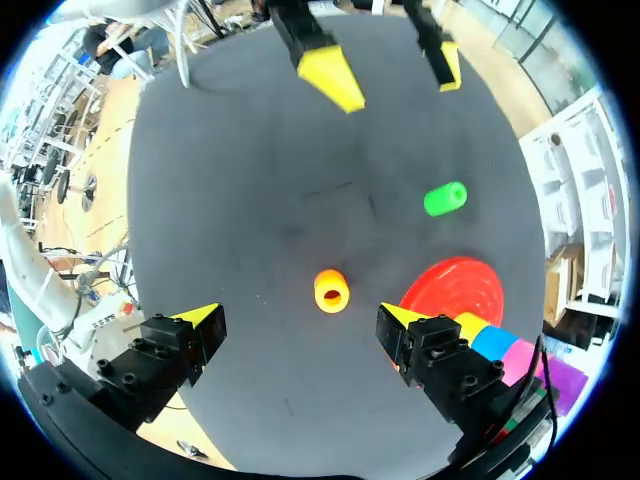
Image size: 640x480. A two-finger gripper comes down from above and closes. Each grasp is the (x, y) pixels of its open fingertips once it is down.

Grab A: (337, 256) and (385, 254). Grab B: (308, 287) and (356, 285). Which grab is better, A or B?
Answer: B

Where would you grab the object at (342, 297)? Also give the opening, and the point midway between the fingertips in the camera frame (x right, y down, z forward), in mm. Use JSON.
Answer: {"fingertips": [[306, 289], [358, 284]], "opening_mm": 48, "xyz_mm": [22, 49, 189]}

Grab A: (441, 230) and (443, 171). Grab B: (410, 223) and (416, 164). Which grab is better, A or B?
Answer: A

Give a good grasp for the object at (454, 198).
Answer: [[434, 179], [449, 221]]

